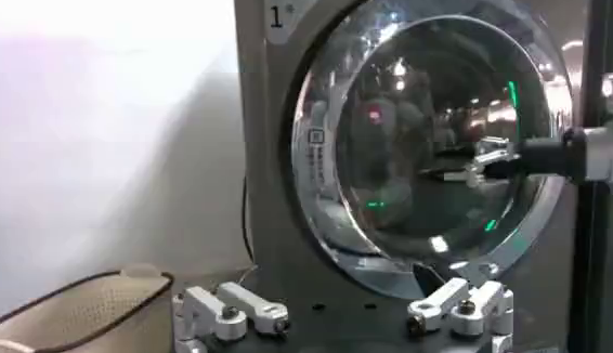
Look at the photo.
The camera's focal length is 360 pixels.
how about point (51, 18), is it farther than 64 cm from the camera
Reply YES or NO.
YES
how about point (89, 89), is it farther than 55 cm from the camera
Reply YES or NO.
YES
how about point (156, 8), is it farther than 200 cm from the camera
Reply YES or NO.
NO
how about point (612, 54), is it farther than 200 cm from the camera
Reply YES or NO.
NO
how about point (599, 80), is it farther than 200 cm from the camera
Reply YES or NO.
NO
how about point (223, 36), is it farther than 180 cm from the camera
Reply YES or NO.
NO
